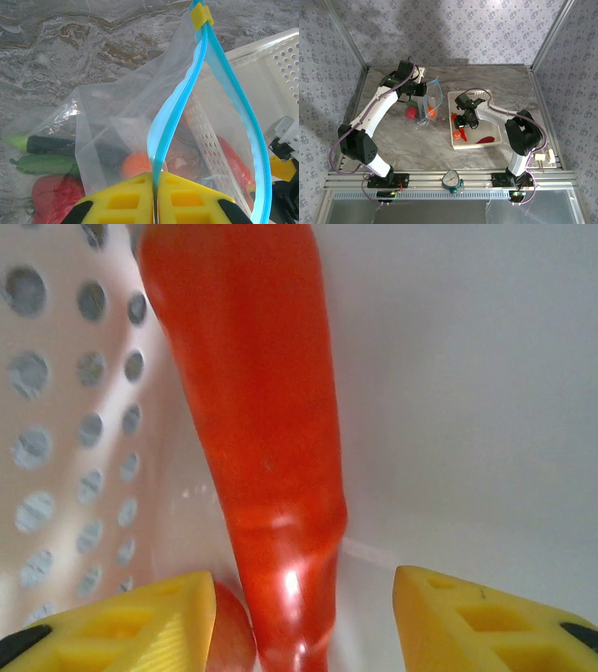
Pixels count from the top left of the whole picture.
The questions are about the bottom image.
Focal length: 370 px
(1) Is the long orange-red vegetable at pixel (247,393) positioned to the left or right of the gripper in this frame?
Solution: Left.
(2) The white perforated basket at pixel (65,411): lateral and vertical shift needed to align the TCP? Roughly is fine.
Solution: 5 centimetres to the left and 5 centimetres up.
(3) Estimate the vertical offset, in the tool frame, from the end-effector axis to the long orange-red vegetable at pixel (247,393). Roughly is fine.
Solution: 5 centimetres up.
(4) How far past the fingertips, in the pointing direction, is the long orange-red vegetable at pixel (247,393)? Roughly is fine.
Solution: About 1 centimetre.
